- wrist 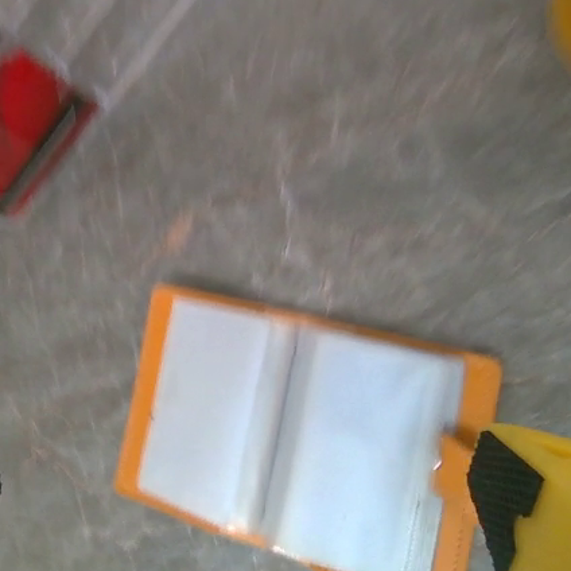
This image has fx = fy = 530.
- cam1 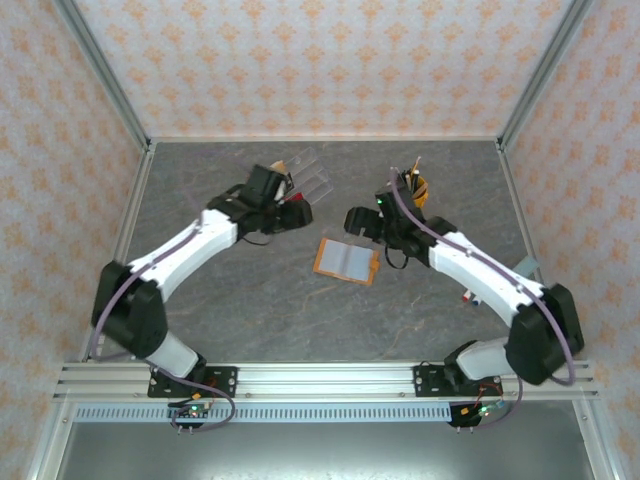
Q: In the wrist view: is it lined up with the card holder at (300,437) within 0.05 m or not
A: No.
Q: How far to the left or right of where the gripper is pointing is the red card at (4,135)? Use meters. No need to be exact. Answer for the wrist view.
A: Left: 0.13 m.
